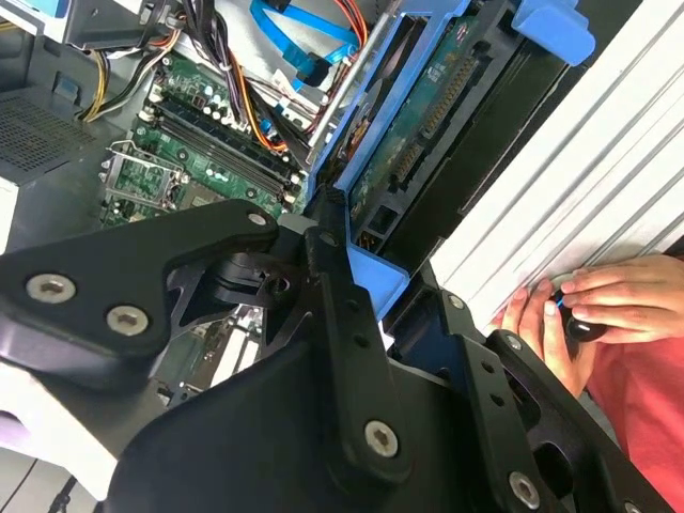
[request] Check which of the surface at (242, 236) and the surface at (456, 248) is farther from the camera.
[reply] The surface at (456, 248).
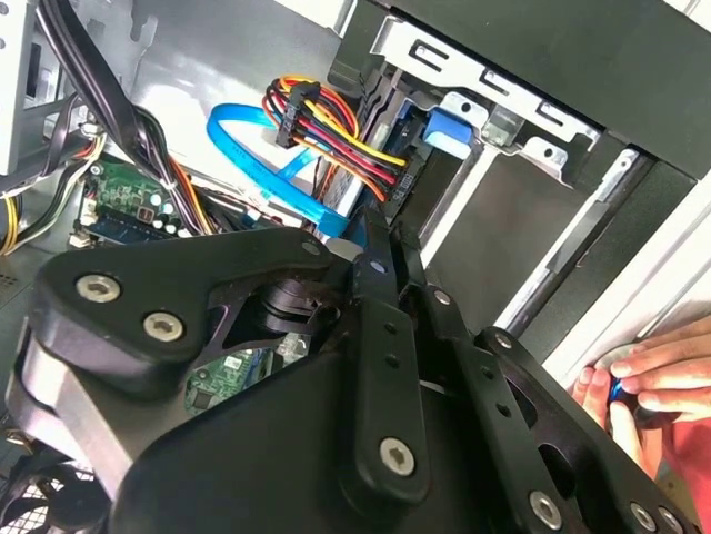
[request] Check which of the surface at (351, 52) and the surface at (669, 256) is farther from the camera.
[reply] The surface at (669, 256).
